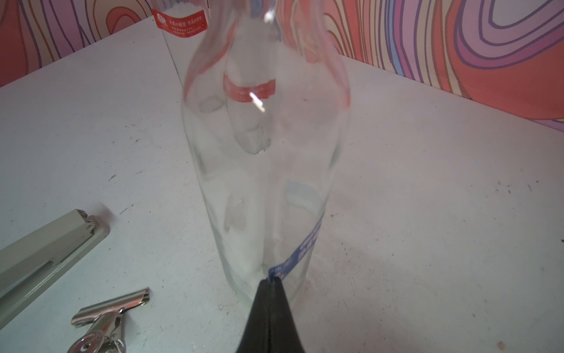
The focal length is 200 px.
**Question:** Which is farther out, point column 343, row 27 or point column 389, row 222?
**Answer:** point column 343, row 27

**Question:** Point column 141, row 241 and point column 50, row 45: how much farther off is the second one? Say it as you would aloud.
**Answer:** nineteen centimetres

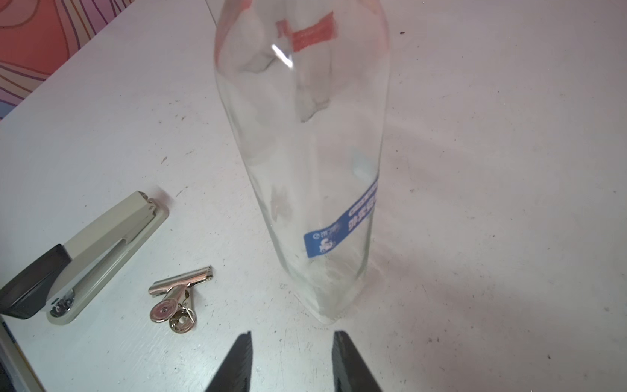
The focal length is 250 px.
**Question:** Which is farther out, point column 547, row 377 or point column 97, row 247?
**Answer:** point column 97, row 247

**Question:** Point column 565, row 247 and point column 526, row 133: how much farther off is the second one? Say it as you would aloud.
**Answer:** five centimetres

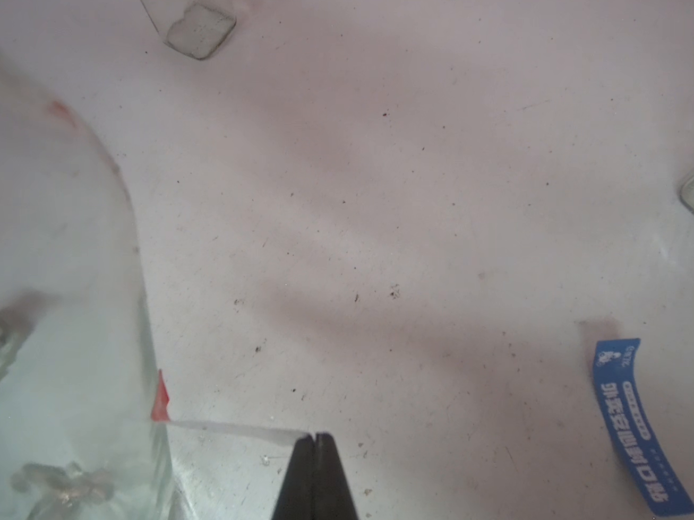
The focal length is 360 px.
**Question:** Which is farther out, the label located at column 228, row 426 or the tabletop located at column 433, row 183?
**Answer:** the tabletop

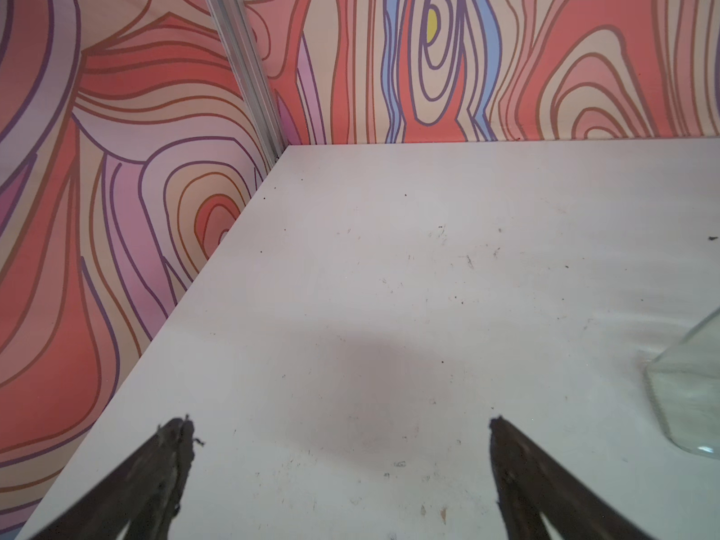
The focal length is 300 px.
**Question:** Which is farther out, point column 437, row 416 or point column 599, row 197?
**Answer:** point column 599, row 197

